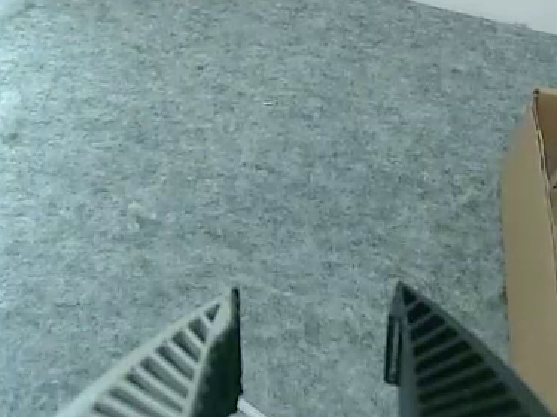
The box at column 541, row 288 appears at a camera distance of 0.256 metres.
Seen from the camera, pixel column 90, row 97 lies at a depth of 0.363 metres.
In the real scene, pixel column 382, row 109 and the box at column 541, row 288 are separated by 0.152 metres, point to point.
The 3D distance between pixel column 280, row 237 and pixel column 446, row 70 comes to 0.173 metres.
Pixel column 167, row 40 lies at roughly 0.407 metres from the camera.
